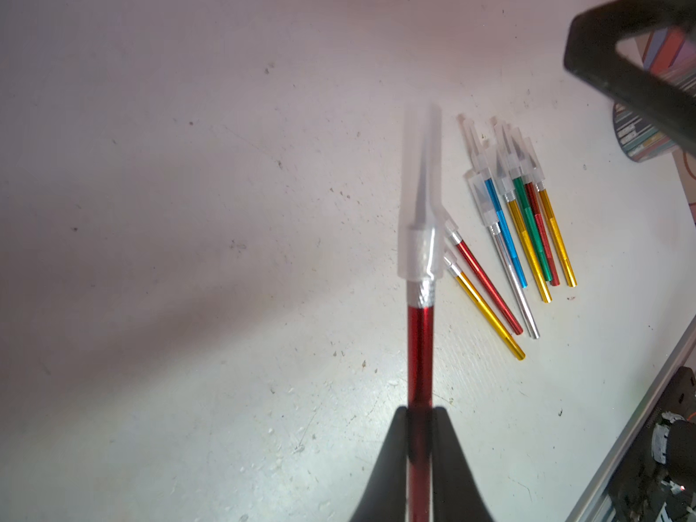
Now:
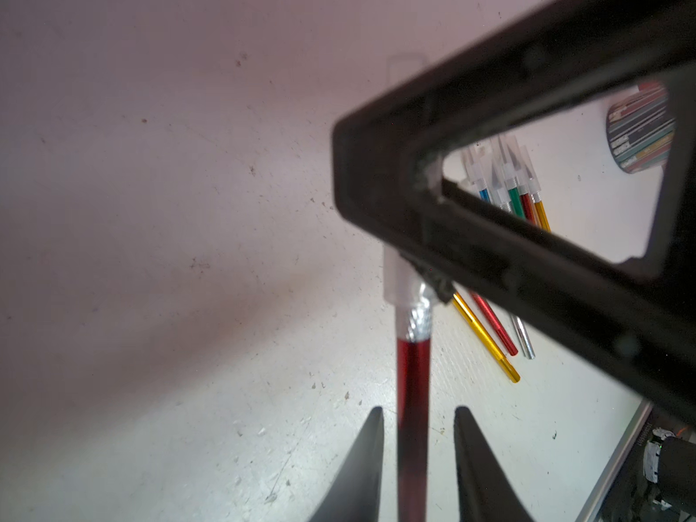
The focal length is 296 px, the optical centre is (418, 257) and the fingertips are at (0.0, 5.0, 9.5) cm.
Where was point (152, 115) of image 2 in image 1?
[197, 118]
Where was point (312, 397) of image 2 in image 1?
[333, 363]
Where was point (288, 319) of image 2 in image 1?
[312, 294]
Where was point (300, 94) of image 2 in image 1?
[320, 96]
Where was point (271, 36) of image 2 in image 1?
[294, 45]
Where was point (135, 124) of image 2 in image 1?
[183, 126]
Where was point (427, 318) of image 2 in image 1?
[433, 290]
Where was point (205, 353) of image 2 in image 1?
[243, 321]
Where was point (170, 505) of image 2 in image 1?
[217, 447]
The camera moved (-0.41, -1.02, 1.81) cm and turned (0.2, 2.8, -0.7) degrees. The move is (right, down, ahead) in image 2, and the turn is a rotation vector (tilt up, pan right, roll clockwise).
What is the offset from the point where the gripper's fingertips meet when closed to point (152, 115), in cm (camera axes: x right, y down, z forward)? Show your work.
In image 1: (197, 118)
Lens distortion: small
With the camera's turn undone = (197, 118) rotated by (-0.2, -2.8, 0.7) degrees = (176, 111)
Disparity in x = 176 - 152 = 24 px
Pixels from centre = 176 - 418 = -242 px
Depth = (focal length * move right - pixels from centre * move ahead) / disparity = (296 * (-0.41) - (-242) * 1.81) / 24 = (-121.36 - (-438.02)) / 24 = 316.66 / 24 = 13.2 cm
Right of the camera ≈ -12.0 cm
Down from the camera ≈ -6.0 cm
Offset = (right, down, depth) - fingertips = (-12.0, -6.0, 13.2) - (0.0, 5.0, 9.5) = (-12.0, -11.0, 3.7) cm
Is that point where the fingertips would close? no
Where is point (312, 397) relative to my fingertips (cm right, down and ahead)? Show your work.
In image 1: (333, 363)
Lens distortion: small
With the camera's turn undone = (333, 363) rotated by (-0.2, -2.8, 0.7) degrees = (316, 365)
Disparity in y = 365 - 397 = -32 px
Pixels from centre = 365 - 257 = 108 px
Depth = (focal length * move down - pixels from centre * move ahead) / disparity = (296 * (-1.02) - 108 * 1.81) / (-32) = (-301.92 - 195.48) / (-32) = -497.4 / (-32) = 15.5 cm
Right of the camera ≈ -5.6 cm
Down from the camera ≈ 6.9 cm
Offset = (right, down, depth) - fingertips = (-5.6, 6.9, 15.5) - (0.0, 5.0, 9.5) = (-5.6, 1.9, 6.0) cm
Is that point where the fingertips would close? no
